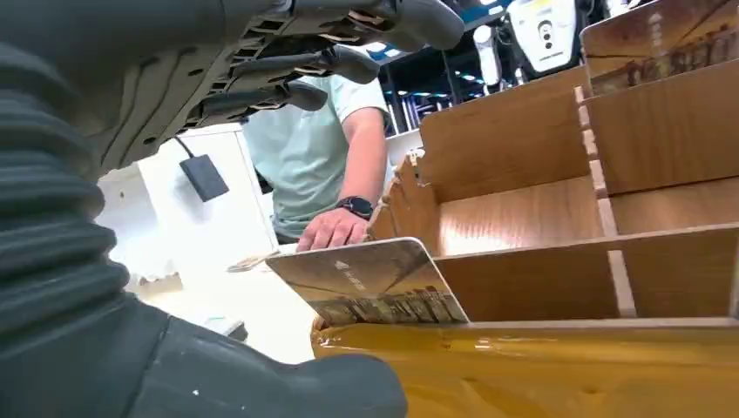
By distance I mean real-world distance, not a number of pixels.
distance from the spot at (300, 175) to the spot at (711, 336) = 88 centimetres
camera depth of the spot at (556, 106) = 23 centimetres
farther item, the spot at (300, 175) vs the spot at (546, 23) = the spot at (546, 23)
